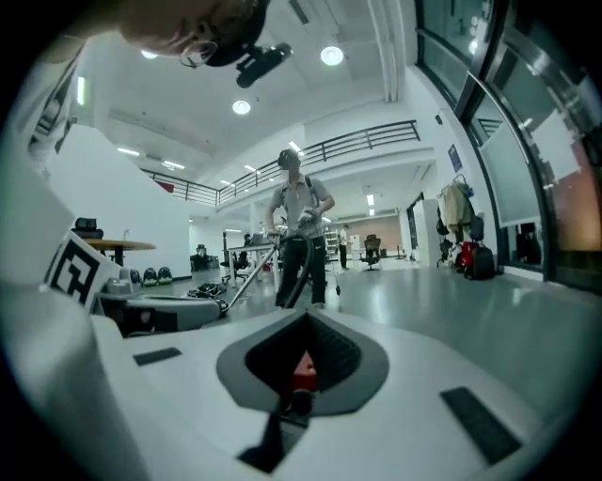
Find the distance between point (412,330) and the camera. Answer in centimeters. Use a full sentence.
The range from the camera to point (412,330) is 75.2 cm.
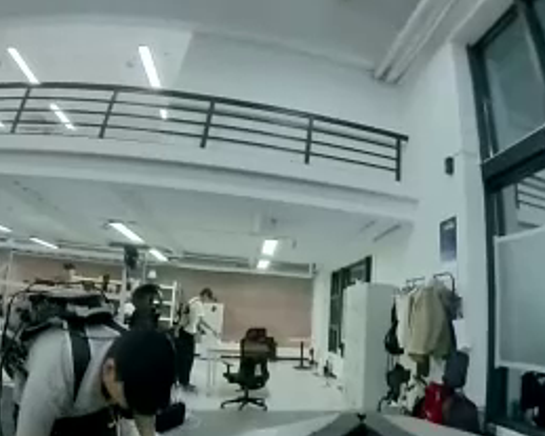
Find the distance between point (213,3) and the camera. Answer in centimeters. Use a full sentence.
The range from the camera to point (213,3) is 446.6 cm.
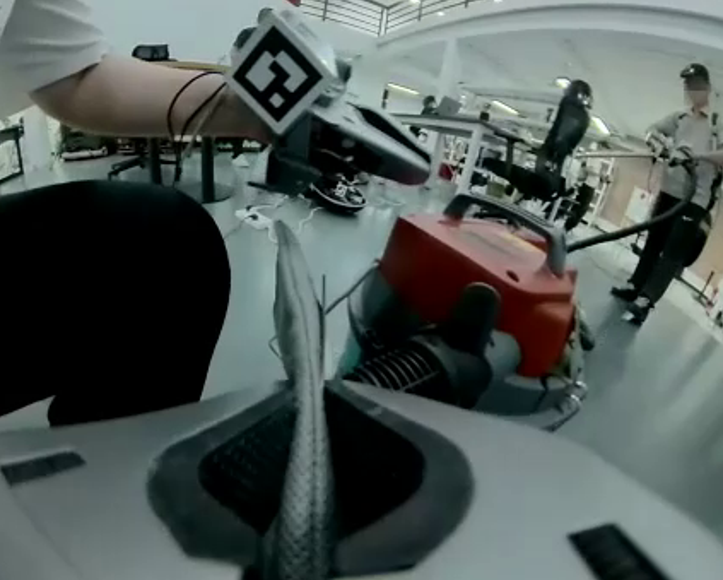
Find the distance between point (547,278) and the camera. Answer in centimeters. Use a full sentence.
The range from the camera to point (547,278) is 22.5 cm.
